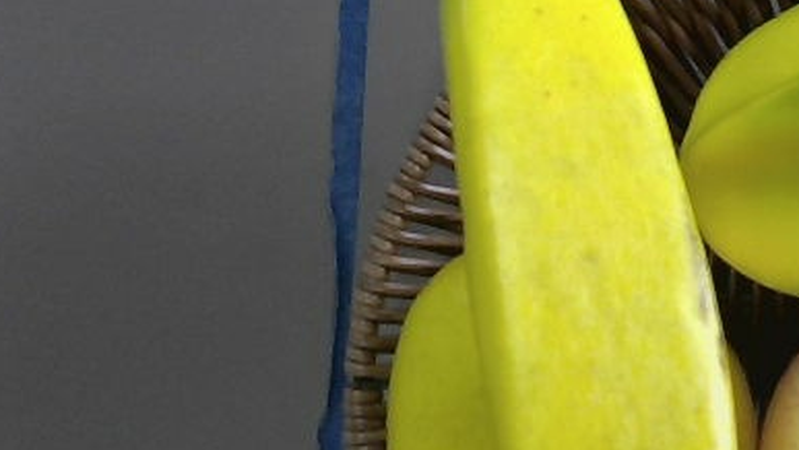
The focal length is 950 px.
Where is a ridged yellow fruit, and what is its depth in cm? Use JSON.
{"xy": [589, 279], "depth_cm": 11.8}
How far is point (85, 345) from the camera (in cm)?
30.2
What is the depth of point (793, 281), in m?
0.173
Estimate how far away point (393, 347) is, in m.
0.224
